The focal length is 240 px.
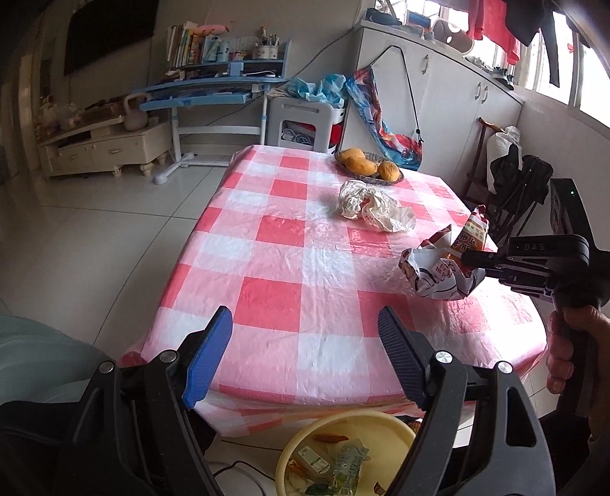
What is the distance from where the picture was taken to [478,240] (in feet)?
0.68

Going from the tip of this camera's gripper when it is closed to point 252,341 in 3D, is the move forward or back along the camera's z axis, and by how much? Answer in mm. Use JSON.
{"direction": "forward", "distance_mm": 41}

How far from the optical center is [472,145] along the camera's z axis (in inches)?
43.20

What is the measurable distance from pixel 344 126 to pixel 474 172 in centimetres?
90.3

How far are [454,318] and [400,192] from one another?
28.2cm

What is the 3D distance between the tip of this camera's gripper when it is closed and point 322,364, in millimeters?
65

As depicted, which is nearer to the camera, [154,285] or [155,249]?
[154,285]

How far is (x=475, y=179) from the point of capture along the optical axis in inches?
44.61

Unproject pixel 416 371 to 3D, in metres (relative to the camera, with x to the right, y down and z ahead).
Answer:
(0.040, 0.044, 0.068)

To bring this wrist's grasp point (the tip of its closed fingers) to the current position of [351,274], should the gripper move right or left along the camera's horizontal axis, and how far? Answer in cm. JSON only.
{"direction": "right", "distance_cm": 5.0}

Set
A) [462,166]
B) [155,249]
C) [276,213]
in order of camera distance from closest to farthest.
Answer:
[276,213]
[155,249]
[462,166]

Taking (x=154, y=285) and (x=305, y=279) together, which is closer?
(x=305, y=279)

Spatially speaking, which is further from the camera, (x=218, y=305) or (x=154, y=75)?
(x=154, y=75)

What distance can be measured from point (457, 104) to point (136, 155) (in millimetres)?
1950

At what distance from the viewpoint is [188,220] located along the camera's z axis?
0.95m

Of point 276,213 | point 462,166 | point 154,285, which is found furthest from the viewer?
point 462,166

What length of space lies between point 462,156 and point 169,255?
167.8 centimetres

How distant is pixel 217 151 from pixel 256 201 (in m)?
1.37

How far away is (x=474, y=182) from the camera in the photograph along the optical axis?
1.14 m

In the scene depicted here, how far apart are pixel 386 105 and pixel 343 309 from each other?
1223 mm

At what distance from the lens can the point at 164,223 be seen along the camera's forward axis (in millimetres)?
913

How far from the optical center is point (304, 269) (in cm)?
24.0

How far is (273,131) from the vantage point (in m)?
1.18

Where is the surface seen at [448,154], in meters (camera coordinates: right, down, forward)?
(0.897, -0.581, 1.172)

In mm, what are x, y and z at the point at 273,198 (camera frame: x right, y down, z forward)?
(-44, -73, 336)

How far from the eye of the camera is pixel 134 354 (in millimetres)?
144

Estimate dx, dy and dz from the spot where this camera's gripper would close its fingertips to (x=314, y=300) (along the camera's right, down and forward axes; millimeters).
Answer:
(10, 13, 82)
